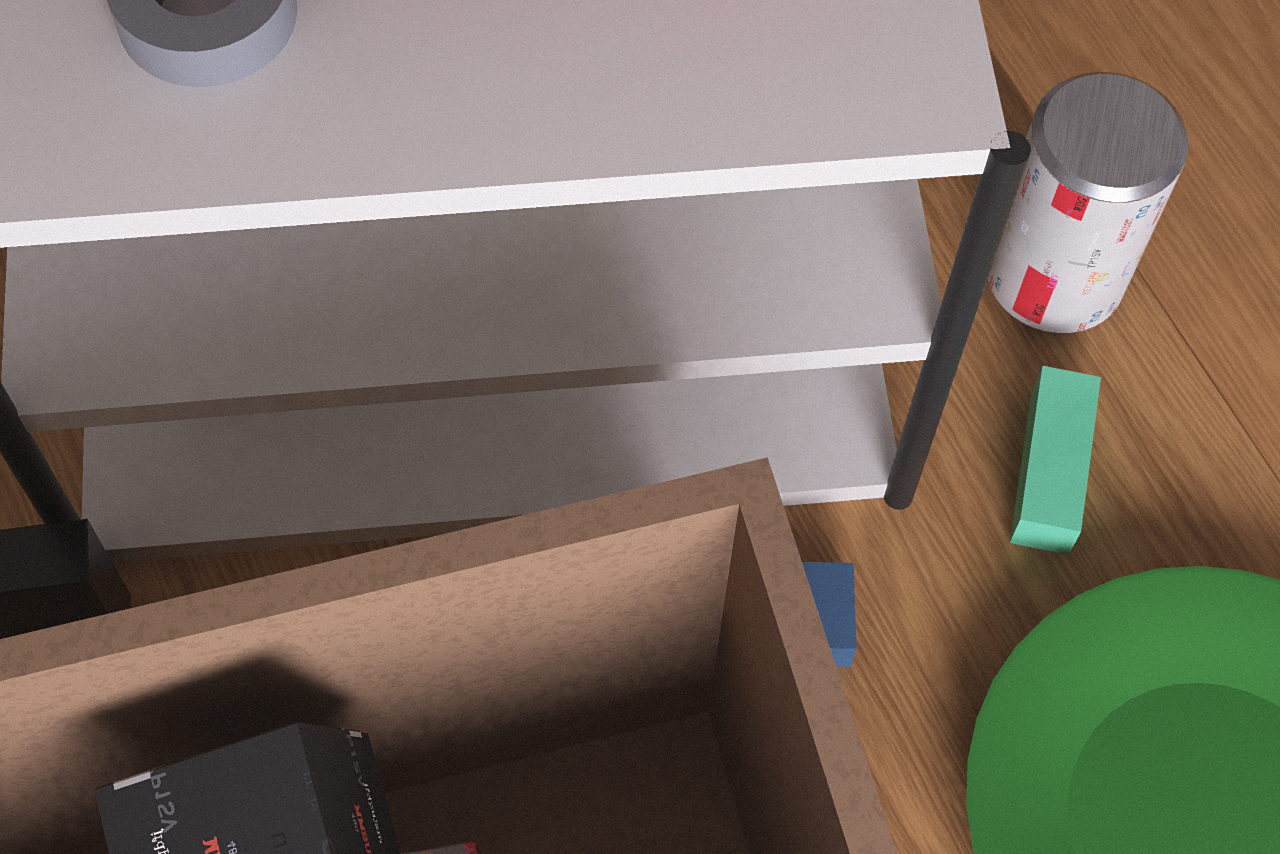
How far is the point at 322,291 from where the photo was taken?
780 millimetres

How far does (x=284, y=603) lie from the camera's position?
0.64 m

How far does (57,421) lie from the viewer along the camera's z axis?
30.00 inches

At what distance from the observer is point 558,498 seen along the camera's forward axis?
0.89 m

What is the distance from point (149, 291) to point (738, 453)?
27.0 centimetres

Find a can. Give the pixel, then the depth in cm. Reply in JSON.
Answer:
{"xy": [1087, 200], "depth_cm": 84.1}

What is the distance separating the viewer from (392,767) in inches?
31.92

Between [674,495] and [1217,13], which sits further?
[1217,13]

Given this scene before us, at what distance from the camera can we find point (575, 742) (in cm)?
84.6

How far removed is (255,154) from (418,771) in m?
0.29

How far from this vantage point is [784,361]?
0.78 metres

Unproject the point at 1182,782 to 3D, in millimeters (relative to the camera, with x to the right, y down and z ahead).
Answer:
(228, 149, 846)

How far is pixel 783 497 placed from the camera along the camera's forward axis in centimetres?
89.5

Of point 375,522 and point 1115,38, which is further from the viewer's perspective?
point 1115,38

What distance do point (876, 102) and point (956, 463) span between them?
28.6 cm

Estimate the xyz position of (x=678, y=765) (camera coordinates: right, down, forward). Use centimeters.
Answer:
(1.6, 14.2, 84.6)

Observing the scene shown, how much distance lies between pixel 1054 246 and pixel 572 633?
0.30 meters

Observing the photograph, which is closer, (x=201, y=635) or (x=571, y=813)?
(x=201, y=635)
